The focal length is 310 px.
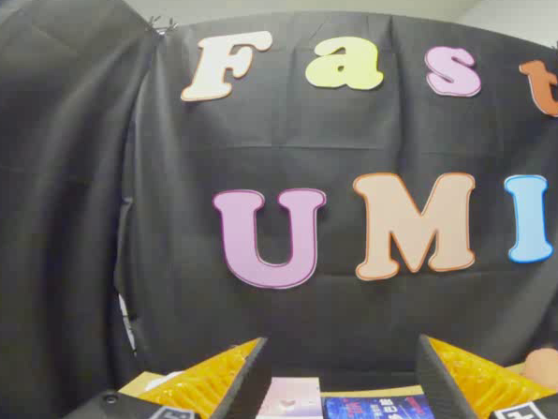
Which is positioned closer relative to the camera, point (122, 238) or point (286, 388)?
point (286, 388)

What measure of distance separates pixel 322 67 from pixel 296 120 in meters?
0.234

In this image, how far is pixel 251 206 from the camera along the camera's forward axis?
0.904 m

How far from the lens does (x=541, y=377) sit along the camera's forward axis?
1.387 feet

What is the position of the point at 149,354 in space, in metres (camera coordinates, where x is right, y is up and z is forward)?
(-0.470, -0.532, 0.861)

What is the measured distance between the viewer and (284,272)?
868mm

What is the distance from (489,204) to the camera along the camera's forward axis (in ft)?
2.578

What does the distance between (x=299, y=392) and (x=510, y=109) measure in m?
1.187

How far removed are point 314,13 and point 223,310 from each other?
1.218 meters

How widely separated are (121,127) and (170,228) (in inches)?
16.63

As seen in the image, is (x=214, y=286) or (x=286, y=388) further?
(x=214, y=286)

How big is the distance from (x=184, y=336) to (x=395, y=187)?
32.92 inches

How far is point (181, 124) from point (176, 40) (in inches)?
17.38

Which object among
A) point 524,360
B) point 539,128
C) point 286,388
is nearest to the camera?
point 286,388

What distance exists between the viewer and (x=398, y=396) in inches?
21.22

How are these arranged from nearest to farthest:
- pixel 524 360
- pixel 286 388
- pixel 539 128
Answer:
1. pixel 286 388
2. pixel 524 360
3. pixel 539 128

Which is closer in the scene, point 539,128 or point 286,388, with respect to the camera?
point 286,388

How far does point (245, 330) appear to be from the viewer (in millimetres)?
863

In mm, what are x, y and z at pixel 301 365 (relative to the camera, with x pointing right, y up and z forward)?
(44, -540, 827)

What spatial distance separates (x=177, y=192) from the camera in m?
0.922

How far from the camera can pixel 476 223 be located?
788 mm

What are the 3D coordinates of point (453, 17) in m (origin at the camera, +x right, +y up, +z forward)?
(1.063, 1.560, 1.453)

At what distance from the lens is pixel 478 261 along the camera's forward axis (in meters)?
0.771
